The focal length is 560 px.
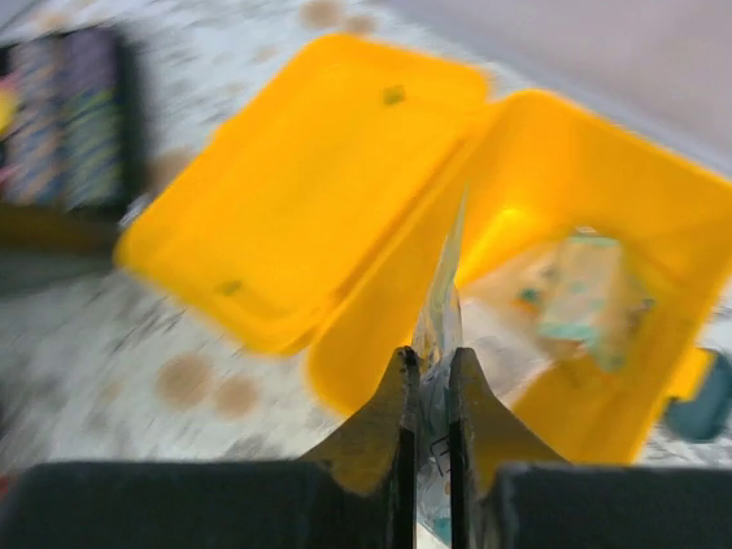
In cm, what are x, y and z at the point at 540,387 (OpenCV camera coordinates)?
(11.0, 7.1, 34.1)

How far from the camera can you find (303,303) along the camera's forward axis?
0.323 metres

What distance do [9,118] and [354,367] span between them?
39.0cm

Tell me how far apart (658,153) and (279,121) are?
0.254m

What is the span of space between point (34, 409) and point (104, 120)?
222mm

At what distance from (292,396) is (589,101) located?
1.125 ft

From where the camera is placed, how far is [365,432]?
8.9 cm

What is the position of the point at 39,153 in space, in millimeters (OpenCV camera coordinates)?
(-244, -91, 458)

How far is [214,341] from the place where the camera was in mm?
423

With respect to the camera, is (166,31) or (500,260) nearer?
(500,260)

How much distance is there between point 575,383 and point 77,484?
1.151 feet

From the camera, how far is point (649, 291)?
1.206ft

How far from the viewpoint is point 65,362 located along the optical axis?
43.4 cm

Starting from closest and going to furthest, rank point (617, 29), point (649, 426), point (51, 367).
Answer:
point (649, 426)
point (617, 29)
point (51, 367)

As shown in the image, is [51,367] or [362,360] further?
[51,367]

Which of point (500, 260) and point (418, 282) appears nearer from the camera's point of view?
point (418, 282)

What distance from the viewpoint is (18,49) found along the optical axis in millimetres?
511

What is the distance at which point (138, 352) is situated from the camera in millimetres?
429

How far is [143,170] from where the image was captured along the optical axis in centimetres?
46.6

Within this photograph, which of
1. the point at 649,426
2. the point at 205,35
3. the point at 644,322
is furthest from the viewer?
the point at 205,35

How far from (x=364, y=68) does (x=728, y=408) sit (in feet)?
1.037

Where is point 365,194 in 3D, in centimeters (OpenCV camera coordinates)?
(0.1, -5.0, 35.3)

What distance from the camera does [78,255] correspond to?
0.347m
